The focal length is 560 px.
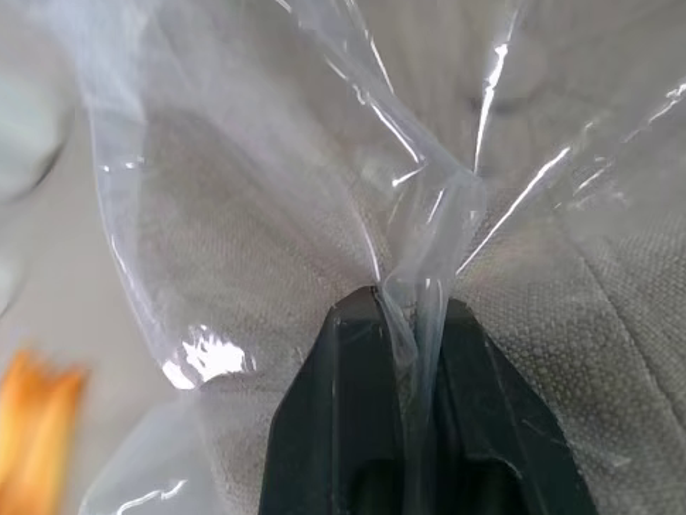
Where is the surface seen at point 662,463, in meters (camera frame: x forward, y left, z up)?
(0.073, -0.043, -0.028)

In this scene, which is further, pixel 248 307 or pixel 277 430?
pixel 248 307

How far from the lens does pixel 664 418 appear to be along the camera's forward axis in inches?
2.92

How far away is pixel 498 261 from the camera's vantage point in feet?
0.317

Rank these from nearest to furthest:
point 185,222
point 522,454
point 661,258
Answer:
point 522,454 < point 661,258 < point 185,222

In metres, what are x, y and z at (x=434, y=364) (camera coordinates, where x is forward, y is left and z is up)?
(0.074, -0.012, -0.014)

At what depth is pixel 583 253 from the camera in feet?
0.294

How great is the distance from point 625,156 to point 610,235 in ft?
0.050

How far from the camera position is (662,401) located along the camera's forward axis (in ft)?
0.245

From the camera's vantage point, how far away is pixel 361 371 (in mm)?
70

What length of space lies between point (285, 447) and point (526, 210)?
0.061 m

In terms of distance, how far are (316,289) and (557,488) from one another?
58 millimetres

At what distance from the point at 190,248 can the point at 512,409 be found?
0.261 feet

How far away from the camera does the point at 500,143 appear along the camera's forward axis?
103mm

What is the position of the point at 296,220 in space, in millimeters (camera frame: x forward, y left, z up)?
(111, 9, 7)

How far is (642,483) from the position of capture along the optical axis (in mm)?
73

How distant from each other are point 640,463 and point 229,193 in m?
0.090

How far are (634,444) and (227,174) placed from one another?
9.1cm

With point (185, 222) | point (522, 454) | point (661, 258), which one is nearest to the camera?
point (522, 454)

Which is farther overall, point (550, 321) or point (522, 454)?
point (550, 321)

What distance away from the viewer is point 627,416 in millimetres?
75

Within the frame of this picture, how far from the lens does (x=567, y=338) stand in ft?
0.272

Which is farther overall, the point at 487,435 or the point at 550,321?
the point at 550,321
